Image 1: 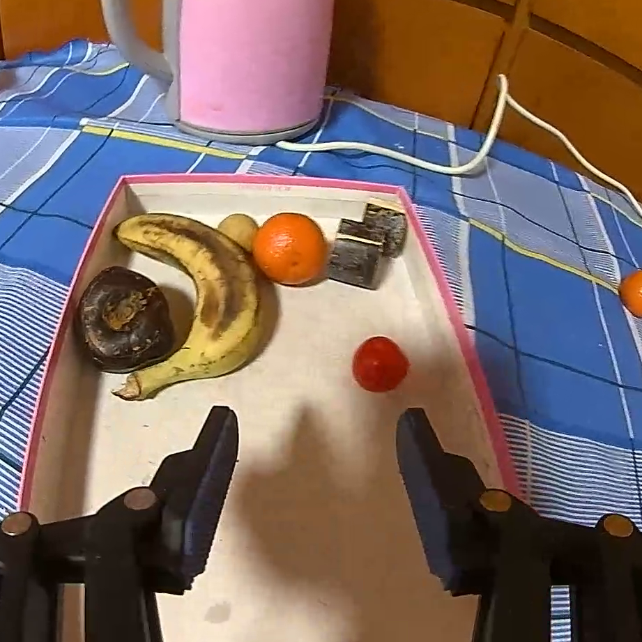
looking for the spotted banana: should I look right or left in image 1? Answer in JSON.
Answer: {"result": "left"}
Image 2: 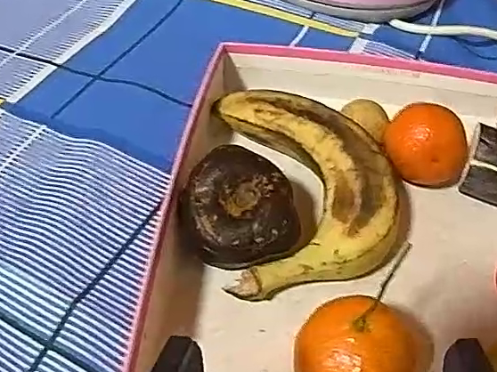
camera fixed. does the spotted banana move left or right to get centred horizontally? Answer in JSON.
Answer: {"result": "left"}
